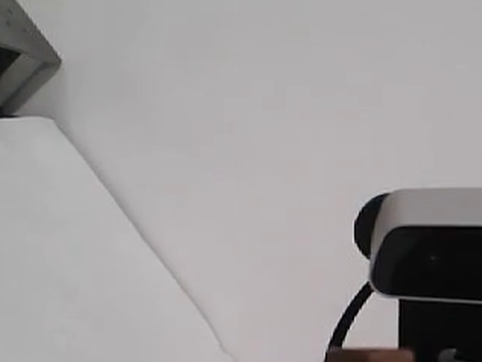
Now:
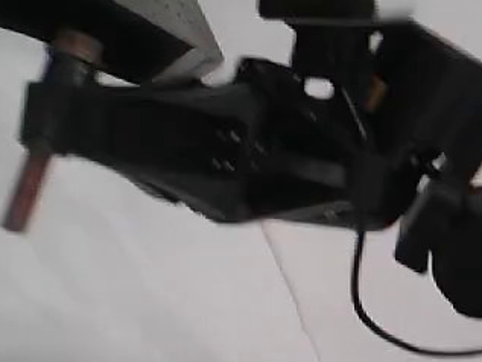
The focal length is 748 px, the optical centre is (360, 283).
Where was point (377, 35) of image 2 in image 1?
moved
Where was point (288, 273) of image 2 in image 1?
[196, 290]
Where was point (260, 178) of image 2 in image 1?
moved
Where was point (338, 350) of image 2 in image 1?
out of view
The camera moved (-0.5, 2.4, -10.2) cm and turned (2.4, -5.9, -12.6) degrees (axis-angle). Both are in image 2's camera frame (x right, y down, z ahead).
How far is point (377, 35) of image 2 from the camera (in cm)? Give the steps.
In image 1: it moved, so can't triangulate
Depth ≈ 29.4 cm
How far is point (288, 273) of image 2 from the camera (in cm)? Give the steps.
In image 1: (196, 290)
Lens distortion: small
With the camera's turn undone = (196, 290) rotated by (-2.4, 5.9, 12.6) degrees = (274, 294)
Parallax in y = 294 − 273 = 21 px
Pixels from centre = 294 − 283 = 11 px
Depth = (focal length × move down − pixels from centre × move ahead) ÷ parallax = (748 × 2.4 − 11 × (-10.2)) ÷ 21 = (1795.2 − (-112.2)) ÷ 21 = 1907.4 ÷ 21 = 90.8 cm
